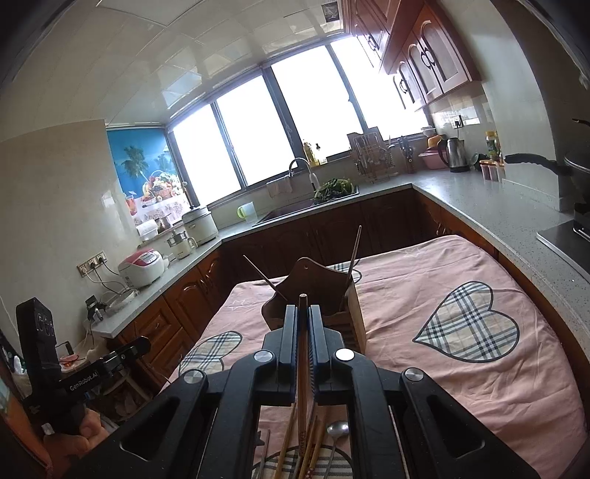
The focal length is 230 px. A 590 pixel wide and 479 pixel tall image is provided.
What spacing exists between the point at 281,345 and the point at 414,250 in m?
0.632

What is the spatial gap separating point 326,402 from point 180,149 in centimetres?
288.0

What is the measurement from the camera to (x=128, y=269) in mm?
1125

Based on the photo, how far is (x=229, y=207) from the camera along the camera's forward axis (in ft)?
7.312

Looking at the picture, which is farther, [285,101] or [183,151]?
[183,151]

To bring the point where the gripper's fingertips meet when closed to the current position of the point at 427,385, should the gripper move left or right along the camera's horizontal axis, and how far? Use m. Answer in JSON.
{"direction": "right", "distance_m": 0.039}

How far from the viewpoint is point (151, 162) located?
6.121 feet

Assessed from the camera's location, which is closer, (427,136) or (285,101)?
(427,136)

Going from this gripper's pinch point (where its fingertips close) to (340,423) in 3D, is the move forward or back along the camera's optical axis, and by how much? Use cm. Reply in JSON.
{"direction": "forward", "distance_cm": 11.9}

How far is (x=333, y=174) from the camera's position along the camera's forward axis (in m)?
1.828

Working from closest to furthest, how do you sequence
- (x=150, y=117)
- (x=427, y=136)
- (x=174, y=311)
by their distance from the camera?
1. (x=174, y=311)
2. (x=427, y=136)
3. (x=150, y=117)

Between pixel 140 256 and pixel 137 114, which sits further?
pixel 137 114

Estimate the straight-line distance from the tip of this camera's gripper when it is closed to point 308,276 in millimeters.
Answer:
250

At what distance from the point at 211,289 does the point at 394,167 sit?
1.615 metres

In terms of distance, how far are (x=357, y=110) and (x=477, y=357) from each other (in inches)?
82.53

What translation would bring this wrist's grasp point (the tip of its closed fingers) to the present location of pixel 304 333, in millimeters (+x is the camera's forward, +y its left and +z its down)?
(-12, -1, 7)

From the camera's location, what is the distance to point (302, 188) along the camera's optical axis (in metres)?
1.917

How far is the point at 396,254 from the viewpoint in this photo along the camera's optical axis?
635mm

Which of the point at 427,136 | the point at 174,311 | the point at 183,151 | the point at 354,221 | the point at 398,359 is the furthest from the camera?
the point at 183,151

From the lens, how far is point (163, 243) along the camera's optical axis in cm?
158.5

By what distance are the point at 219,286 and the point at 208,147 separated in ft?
5.209

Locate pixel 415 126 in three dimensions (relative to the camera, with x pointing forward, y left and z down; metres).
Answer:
(1.634, -1.048, -1.143)

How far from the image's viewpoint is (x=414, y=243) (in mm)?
1367

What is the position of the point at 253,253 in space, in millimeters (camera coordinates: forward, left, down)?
(1673, 347, 6)

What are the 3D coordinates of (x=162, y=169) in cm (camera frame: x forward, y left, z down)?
(202.0, 148.7, -90.8)

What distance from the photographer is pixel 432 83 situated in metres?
0.808

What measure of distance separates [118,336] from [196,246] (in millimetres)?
1056
